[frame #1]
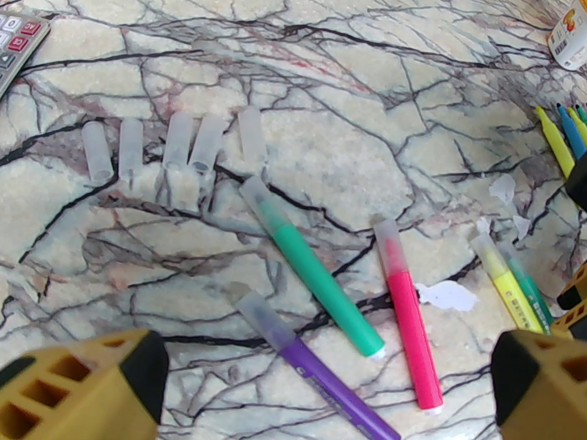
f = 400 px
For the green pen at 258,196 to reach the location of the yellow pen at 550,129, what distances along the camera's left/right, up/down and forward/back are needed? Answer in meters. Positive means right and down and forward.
[0.271, -0.054, 0.131]

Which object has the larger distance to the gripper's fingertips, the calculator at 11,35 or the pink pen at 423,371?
calculator

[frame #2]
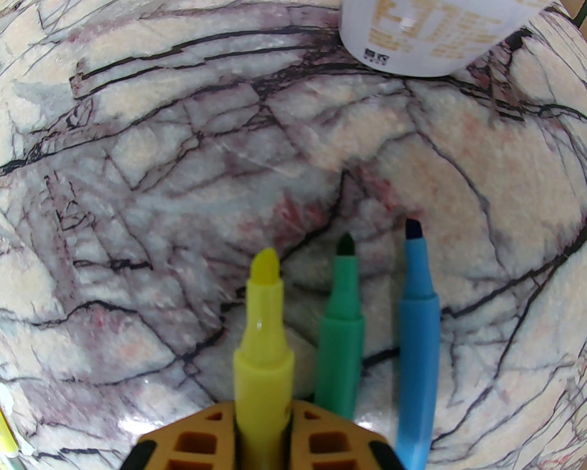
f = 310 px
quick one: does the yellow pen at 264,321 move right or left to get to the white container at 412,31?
right

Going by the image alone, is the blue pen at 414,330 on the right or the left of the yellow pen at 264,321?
right

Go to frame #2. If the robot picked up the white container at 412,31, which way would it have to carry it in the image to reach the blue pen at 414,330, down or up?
down

